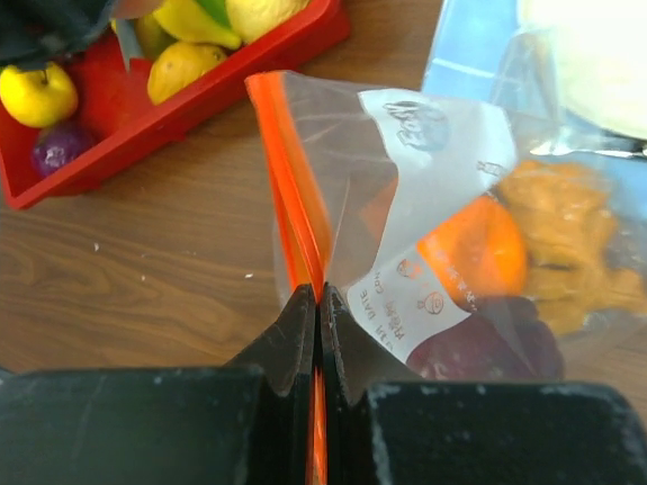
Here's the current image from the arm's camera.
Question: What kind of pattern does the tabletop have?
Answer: Wood grain

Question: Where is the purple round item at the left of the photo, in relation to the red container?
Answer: The purple round item is inside the red container.

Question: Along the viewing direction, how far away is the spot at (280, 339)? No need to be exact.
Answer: 9cm

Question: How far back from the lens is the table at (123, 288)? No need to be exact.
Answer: 53cm

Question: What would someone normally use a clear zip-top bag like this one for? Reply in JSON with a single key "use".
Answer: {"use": "storing food or small items"}

